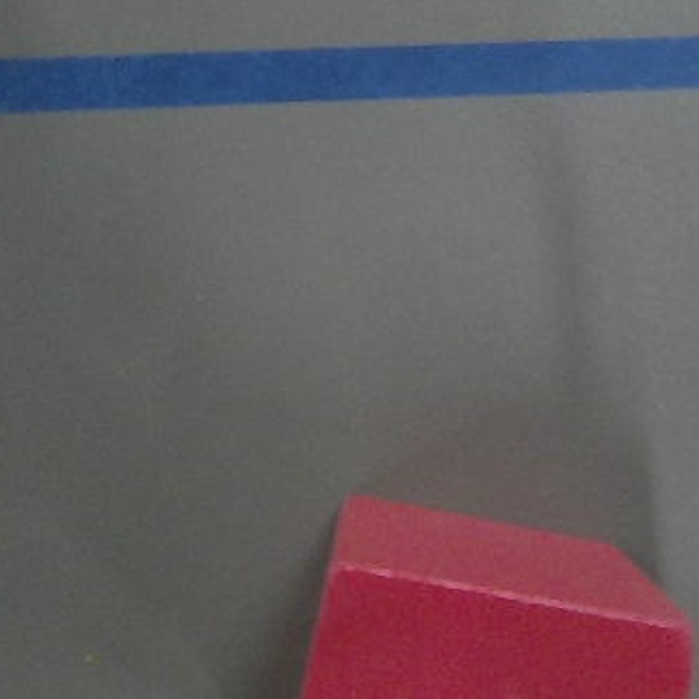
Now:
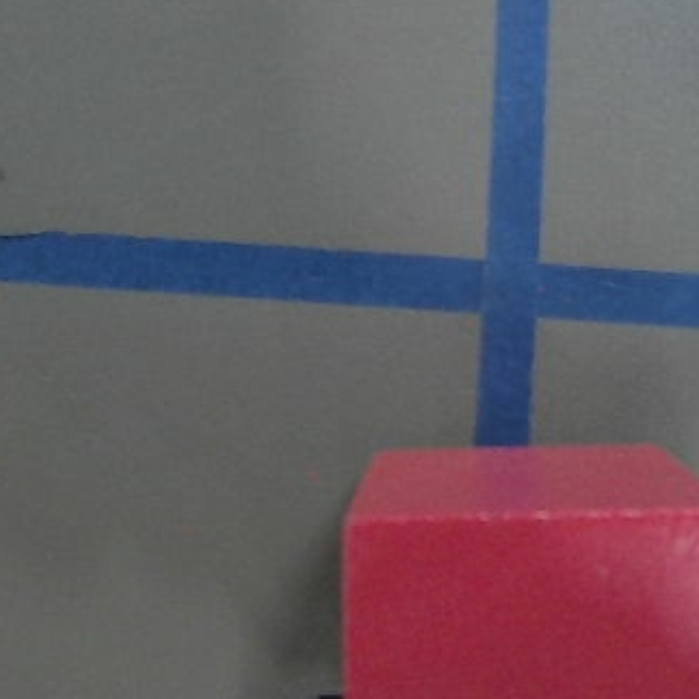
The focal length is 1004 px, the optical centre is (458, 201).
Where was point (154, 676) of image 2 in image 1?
out of view
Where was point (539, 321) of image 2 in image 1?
out of view
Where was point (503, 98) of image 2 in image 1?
out of view
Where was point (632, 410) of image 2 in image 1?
out of view
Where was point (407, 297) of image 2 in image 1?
out of view
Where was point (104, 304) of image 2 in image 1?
out of view
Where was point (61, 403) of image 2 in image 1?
out of view
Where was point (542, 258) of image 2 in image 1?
out of view
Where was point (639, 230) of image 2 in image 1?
out of view
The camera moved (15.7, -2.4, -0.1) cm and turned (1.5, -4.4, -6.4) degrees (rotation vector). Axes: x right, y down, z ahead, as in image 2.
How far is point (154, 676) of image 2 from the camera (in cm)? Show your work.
Same point in image 1: out of view, so can't triangulate
Depth by eye ≈ 17.8 cm
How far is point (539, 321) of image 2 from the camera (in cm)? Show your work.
Same point in image 1: out of view, so can't triangulate
Depth by eye ≈ 18.5 cm
